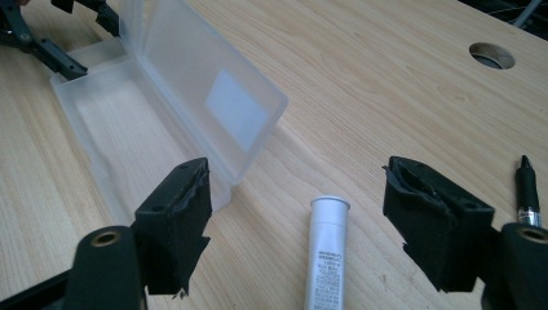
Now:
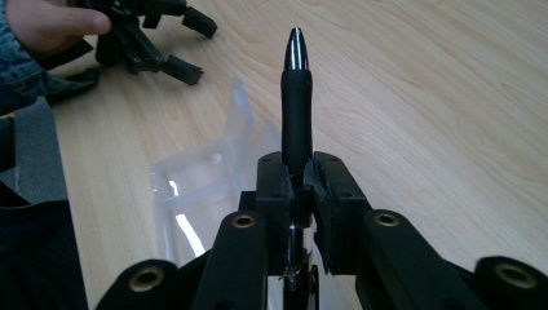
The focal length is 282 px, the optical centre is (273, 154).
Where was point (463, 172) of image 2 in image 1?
[326, 90]
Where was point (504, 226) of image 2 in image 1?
[356, 124]
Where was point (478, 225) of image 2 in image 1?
[337, 125]
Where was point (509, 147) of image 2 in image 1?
[360, 73]
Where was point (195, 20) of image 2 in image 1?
out of view
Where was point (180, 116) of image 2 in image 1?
hidden
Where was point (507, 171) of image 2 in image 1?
[358, 88]
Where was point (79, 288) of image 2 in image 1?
out of view
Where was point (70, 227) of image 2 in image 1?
out of view
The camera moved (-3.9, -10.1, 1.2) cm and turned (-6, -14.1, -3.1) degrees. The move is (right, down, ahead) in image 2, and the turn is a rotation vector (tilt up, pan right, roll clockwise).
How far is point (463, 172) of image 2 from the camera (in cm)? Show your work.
In image 1: (326, 90)
Lens distortion: small
With the camera's turn undone = (326, 90) rotated by (6, 14.1, 3.1) degrees = (411, 56)
Parallax in y = 56 - 172 = -116 px
Pixels from centre = 56 - 154 = -98 px
Depth = (focal length × move down - pixels from centre × move ahead) / parallax = (282 × (-10.1) - (-98) × 1.2) / (-116) = (-2848.2 - (-117.6)) / (-116) = -2730.6 / (-116) = 23.5 cm
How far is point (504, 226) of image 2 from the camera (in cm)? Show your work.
In image 1: (356, 124)
Lens distortion: small
With the camera's turn undone = (356, 124) rotated by (6, 14.1, 3.1) degrees = (444, 96)
Parallax in y = 96 - 226 = -130 px
Pixels from centre = 96 - 154 = -58 px
Depth = (focal length × move down - pixels from centre × move ahead) / parallax = (282 × (-10.1) - (-58) × 1.2) / (-130) = (-2848.2 - (-69.6)) / (-130) = -2778.6 / (-130) = 21.4 cm
